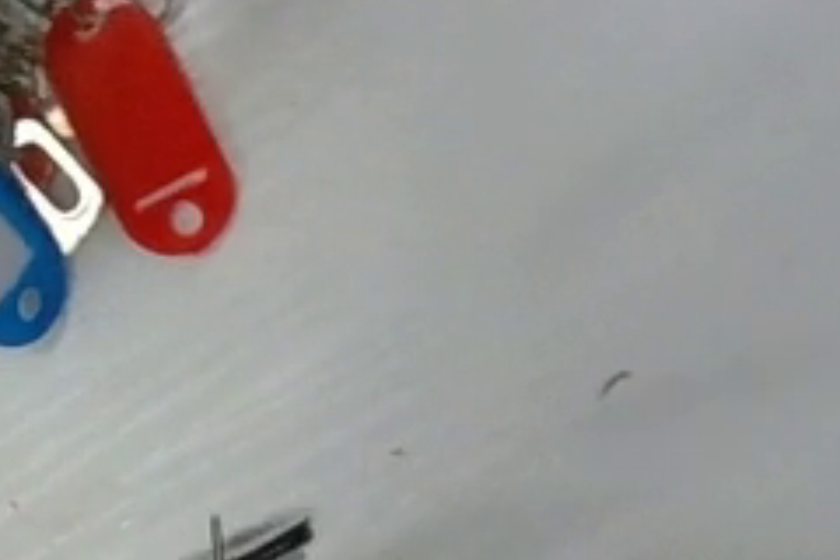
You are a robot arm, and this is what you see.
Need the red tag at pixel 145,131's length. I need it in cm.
4.8
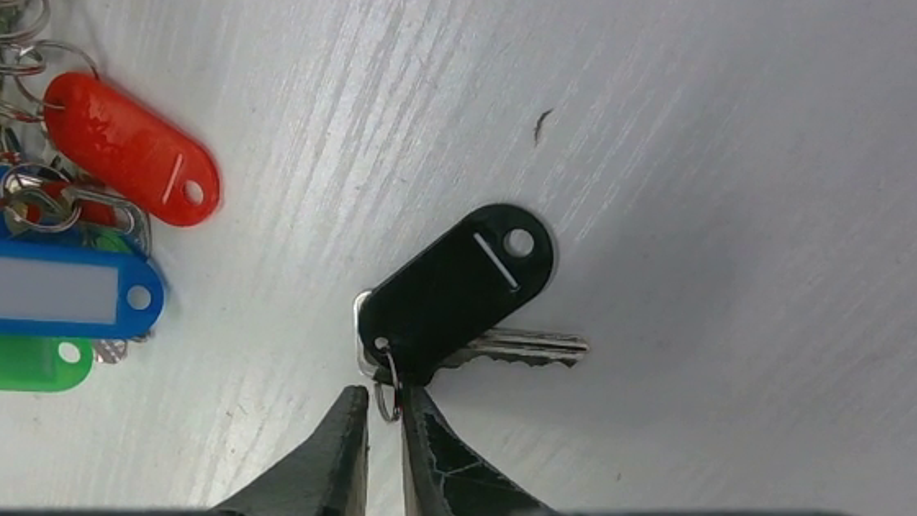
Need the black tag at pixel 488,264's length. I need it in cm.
4.8
